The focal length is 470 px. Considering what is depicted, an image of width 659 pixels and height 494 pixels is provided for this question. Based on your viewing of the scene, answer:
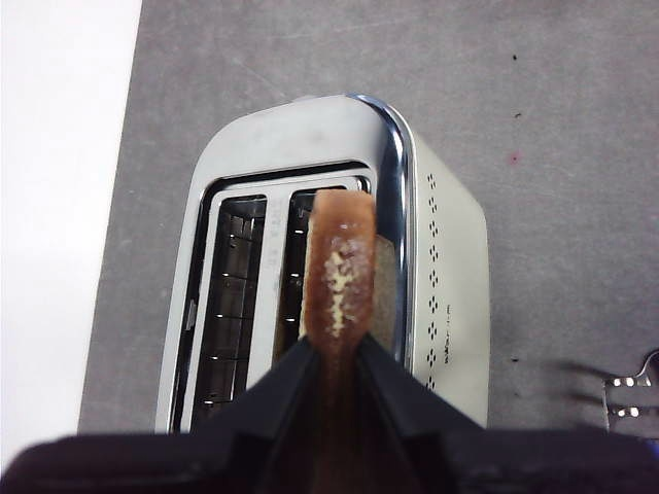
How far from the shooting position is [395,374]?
3.95 inches

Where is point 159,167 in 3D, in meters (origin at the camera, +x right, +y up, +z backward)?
(-0.233, 0.105, -0.612)

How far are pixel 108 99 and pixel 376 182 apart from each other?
0.563 metres

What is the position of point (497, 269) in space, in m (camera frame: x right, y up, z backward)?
(0.128, -0.017, -0.373)

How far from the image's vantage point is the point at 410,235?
0.226 m

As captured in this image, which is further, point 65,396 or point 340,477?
point 65,396

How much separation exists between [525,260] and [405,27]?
0.857 feet

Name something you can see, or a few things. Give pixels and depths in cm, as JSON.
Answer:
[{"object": "slice", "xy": [339, 272], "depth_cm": 11.5}, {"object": "toaster", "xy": [453, 268], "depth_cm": 28.0}]

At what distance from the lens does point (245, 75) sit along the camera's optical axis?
1.853 ft

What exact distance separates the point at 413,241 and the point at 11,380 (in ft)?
1.674

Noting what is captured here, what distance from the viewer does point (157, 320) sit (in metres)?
0.561

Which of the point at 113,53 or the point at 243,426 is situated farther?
the point at 113,53

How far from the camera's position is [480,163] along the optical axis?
39.7cm

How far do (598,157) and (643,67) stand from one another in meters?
0.074

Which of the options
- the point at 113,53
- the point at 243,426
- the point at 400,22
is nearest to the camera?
the point at 243,426

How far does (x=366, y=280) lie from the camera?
117 millimetres

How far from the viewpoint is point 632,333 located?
319mm

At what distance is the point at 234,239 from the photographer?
0.302 metres
